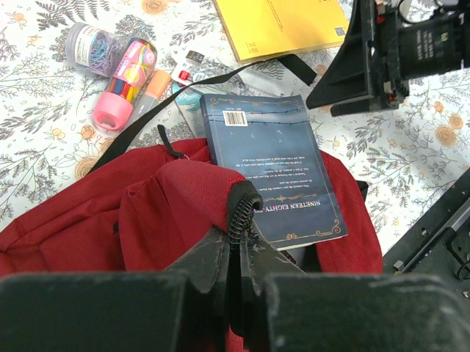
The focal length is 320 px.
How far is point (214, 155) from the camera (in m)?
0.383
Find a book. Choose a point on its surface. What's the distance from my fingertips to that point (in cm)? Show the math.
Where the fingertips would meet: at (236, 219), depth ≈ 14.9 cm
Book: at (262, 144), depth ≈ 40.8 cm
Forward = object depth − fingertip depth = 40.8 − 14.9 = 25.9 cm
Right of the fingertips ≈ 2.9 cm
Down from the fingertips ≈ -6.3 cm
Straight-line distance = √(forward² + right² + down²) = √(25.9² + 2.9² + (-6.3)²) = 26.8 cm
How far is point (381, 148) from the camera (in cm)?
50.3
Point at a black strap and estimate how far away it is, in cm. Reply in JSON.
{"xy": [291, 61], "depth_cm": 51.6}
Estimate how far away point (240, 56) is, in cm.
48.8
